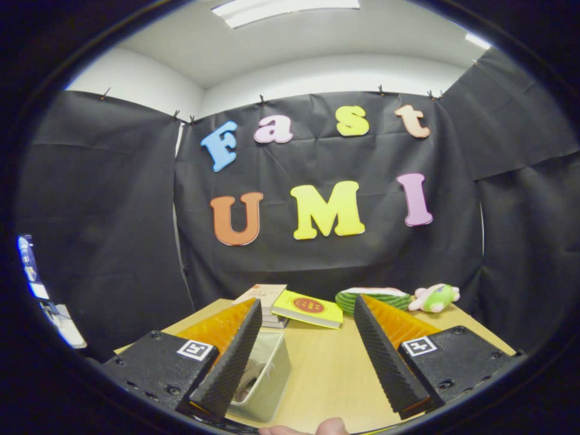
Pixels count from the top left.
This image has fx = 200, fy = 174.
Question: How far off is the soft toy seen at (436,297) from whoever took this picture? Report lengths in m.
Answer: Around 0.505 m.

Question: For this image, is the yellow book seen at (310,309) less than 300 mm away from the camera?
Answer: no

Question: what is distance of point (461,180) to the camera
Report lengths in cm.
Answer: I'd estimate 76.7 cm.

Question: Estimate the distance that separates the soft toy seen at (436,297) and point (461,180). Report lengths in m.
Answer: About 0.756 m, straight-line.

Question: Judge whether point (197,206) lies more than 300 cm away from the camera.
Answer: no

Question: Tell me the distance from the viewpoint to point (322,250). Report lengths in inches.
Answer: Its depth is about 37.7 in.

